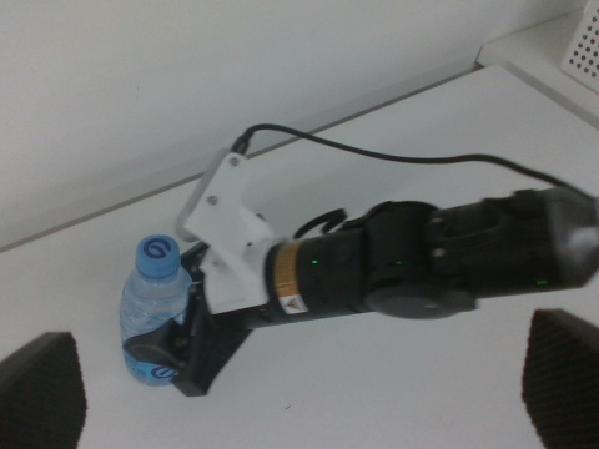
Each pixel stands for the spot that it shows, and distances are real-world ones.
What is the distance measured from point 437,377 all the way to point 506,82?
0.564 meters

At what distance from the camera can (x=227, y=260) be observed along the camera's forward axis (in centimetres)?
38.9

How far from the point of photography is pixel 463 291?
1.076 ft

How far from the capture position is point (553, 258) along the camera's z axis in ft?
0.995

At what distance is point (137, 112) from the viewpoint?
2.102ft

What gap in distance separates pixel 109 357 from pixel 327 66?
0.482 m

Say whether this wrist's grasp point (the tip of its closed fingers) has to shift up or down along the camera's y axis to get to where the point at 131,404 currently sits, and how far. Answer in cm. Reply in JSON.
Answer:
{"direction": "down", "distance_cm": 13.1}

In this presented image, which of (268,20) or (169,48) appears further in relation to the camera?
(268,20)

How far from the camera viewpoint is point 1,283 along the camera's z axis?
560 millimetres

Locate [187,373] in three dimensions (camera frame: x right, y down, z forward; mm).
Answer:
(-90, 120, 451)

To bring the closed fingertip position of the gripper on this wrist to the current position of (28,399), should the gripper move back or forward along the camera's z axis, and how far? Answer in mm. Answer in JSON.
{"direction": "back", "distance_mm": 23}

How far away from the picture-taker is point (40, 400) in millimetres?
100

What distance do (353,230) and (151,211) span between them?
34.1 cm

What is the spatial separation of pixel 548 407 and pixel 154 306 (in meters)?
0.371

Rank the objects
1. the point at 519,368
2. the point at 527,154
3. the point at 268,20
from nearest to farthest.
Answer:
the point at 519,368
the point at 268,20
the point at 527,154

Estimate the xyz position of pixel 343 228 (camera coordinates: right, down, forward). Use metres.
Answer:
(0.031, 0.003, 0.391)

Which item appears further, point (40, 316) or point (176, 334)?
point (40, 316)

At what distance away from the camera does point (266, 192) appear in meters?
0.696

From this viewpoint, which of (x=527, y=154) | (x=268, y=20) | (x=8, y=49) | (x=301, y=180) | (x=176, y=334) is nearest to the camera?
(x=176, y=334)

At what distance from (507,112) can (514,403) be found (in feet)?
1.581

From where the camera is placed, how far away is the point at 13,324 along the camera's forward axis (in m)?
0.531

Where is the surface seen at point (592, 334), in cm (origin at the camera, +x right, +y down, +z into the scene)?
(5.1, 1.9, 10.1)

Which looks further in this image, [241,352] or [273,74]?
[273,74]

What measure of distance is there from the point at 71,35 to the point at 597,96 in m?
0.840

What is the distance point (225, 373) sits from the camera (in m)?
0.533

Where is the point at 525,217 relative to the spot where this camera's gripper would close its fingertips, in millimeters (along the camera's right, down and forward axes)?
(124, -33, 198)

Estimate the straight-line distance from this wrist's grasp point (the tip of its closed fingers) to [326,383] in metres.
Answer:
0.441
